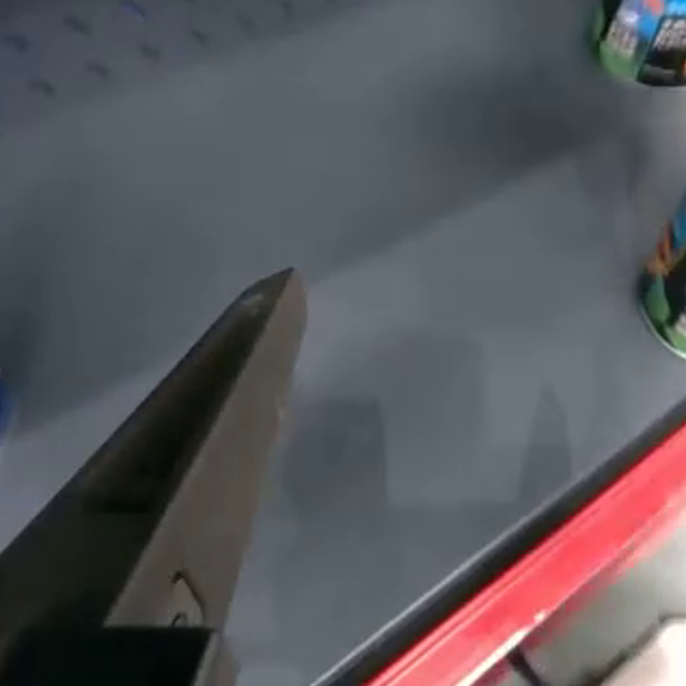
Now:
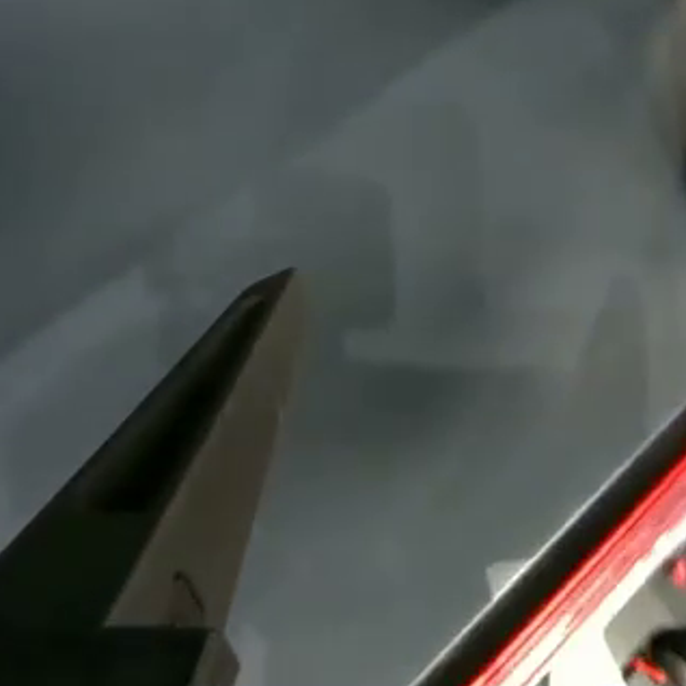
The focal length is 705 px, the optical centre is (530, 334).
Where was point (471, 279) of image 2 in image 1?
[480, 341]
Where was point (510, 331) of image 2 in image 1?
[503, 376]
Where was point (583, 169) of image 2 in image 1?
[563, 281]
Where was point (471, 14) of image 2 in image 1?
[497, 183]
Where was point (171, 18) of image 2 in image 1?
[308, 171]
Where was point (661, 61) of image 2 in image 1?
[622, 220]
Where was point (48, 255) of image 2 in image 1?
[210, 299]
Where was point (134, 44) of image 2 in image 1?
[283, 184]
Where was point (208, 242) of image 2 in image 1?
[311, 301]
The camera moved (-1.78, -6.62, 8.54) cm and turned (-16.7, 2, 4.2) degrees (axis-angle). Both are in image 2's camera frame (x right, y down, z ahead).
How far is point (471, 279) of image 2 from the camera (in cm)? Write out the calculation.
In image 1: (480, 341)
Lens distortion: small
With the camera's turn undone = (480, 341) rotated by (16.7, -2, -4.2) degrees = (445, 135)
Parallax in y = 135 - 279 = -144 px
Pixels from centre = 135 - 334 = -199 px
Depth = (focal length · move down - pixels from centre · move ahead) / parallax = (705 · (-6.62) - (-199) · 8.54) / (-144) = (-4667.1 - (-1699.46)) / (-144) = -2967.64 / (-144) = 20.6 cm
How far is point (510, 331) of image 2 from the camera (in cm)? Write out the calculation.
In image 1: (503, 376)
Lens distortion: small
With the camera's turn undone = (503, 376) rotated by (16.7, -2, -4.2) degrees = (473, 170)
Parallax in y = 170 - 331 = -161 px
Pixels from centre = 170 - 334 = -164 px
Depth = (focal length · move down - pixels from centre · move ahead) / parallax = (705 · (-6.62) - (-164) · 8.54) / (-161) = (-4667.1 - (-1400.56)) / (-161) = -3266.54 / (-161) = 20.3 cm
